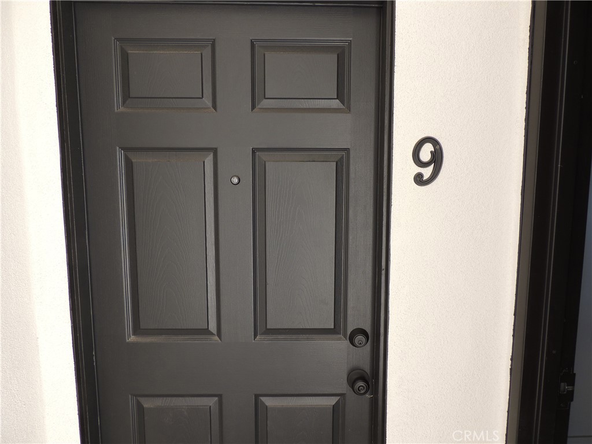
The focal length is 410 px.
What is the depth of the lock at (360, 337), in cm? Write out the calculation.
Edges: (348, 337), (369, 337)
Actual size ~ 6.6 cm
Apparent size = 369 - 348 = 21 px
Distance = focal length * actual size / apparent size = 410 * 6.6 / 21 = 128.9 cm
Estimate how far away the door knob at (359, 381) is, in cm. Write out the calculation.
Edges: (359, 369), (359, 395)
Actual size ~ 8.3 cm
Apparent size = 395 - 369 = 26 px
Distance = focal length * actual size / apparent size = 410 * 8.3 / 26 = 130.9 cm
